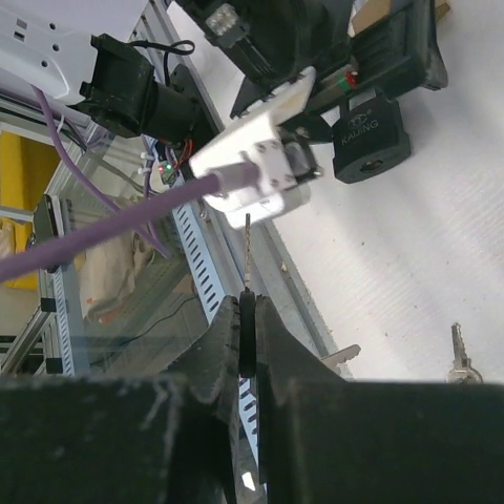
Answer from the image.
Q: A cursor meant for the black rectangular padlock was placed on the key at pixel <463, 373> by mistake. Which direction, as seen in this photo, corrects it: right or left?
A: left
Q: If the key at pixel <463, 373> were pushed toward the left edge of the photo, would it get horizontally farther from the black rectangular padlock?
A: no
